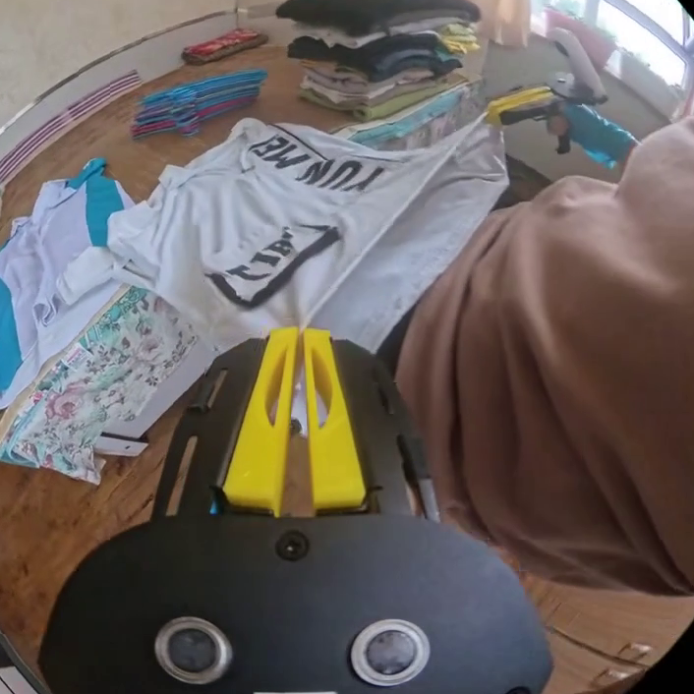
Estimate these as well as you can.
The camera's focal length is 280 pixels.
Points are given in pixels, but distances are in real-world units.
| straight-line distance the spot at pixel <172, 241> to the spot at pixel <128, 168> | 44.7 cm. |
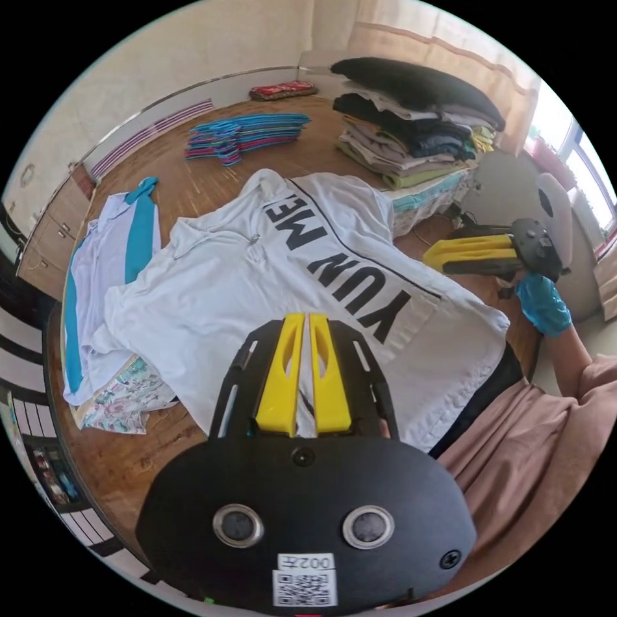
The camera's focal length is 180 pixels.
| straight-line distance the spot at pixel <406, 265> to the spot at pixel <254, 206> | 31.0 cm. |
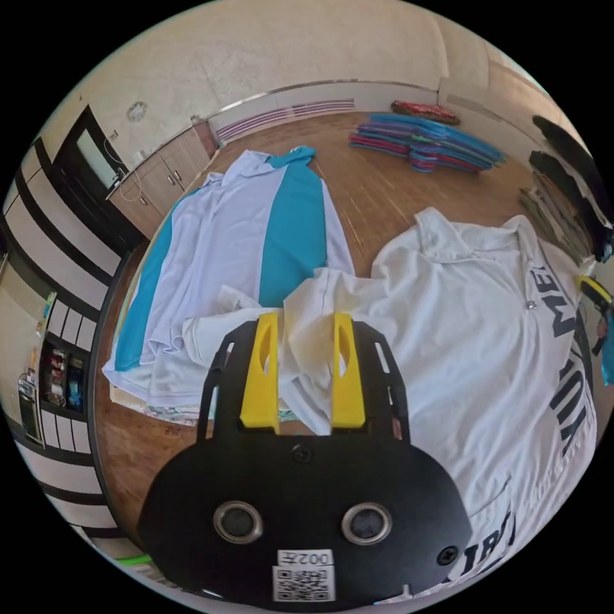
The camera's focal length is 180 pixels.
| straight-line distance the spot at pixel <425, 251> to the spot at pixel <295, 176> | 35.2 cm. |
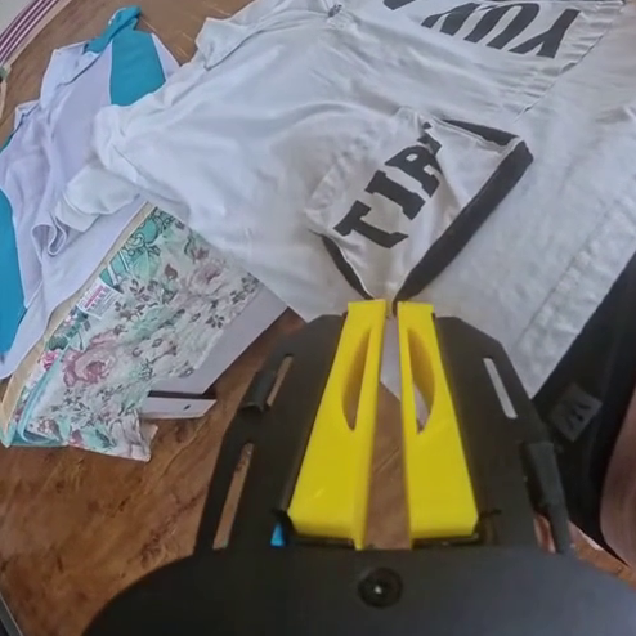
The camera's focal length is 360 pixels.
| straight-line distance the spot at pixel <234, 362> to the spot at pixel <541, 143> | 82.5 cm. |
